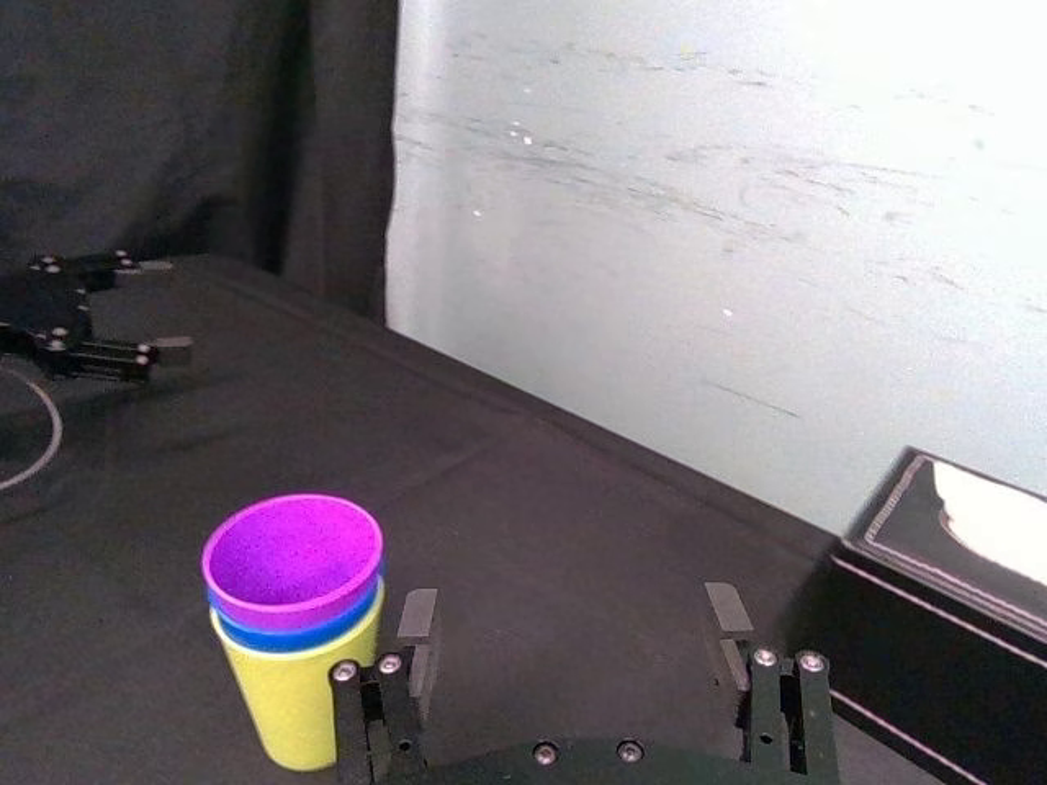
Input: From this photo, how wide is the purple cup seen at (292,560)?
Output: roughly 6 cm
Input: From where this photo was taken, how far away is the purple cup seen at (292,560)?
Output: roughly 27 cm
